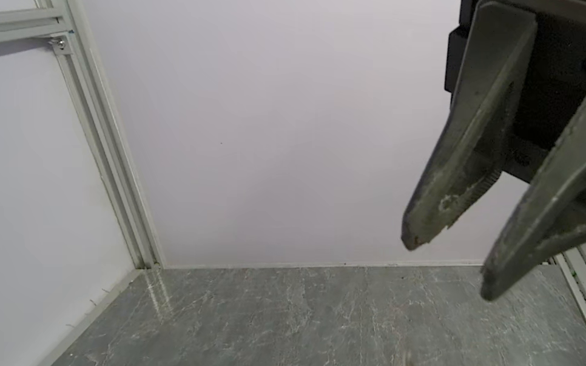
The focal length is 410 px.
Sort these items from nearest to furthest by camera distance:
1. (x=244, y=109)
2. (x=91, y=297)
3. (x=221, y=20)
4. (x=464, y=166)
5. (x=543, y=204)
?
(x=543, y=204), (x=464, y=166), (x=221, y=20), (x=244, y=109), (x=91, y=297)

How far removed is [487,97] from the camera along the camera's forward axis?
0.375 ft

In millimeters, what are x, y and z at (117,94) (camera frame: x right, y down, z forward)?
(-270, -136, 755)

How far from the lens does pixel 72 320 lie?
28.40 inches

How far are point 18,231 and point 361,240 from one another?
0.486 metres

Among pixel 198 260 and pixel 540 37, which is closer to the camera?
pixel 540 37

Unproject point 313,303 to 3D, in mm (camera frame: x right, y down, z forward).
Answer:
(36, 171, 634)

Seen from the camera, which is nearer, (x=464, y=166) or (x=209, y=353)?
(x=464, y=166)

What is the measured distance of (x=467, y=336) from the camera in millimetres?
506

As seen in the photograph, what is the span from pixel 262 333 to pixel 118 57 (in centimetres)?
45.9

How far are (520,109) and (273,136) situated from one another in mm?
578

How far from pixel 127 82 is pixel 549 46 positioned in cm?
71.5

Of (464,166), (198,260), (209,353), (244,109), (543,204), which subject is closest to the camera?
(543,204)

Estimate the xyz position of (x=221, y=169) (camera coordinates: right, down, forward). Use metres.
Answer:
(-0.113, -0.022, 0.754)

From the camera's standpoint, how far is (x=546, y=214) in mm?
95

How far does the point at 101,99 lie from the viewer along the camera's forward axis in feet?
2.470

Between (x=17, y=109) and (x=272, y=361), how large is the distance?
47.2cm

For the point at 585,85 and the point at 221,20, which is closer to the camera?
the point at 585,85

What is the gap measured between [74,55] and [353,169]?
1.474 ft

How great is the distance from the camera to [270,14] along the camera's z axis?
2.045 ft

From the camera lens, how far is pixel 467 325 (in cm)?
52.2

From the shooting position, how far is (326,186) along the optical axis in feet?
2.320

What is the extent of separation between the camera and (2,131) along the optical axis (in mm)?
648
